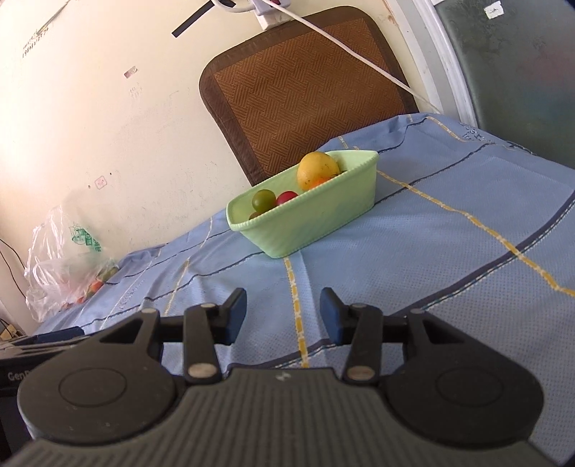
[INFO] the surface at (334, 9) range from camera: 0.377 m
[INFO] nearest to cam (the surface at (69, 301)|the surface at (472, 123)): the surface at (472, 123)
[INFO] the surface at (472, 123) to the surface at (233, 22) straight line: 0.493 m
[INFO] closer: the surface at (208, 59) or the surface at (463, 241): the surface at (463, 241)
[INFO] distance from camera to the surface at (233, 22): 0.398 m
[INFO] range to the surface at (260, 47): 0.401 m
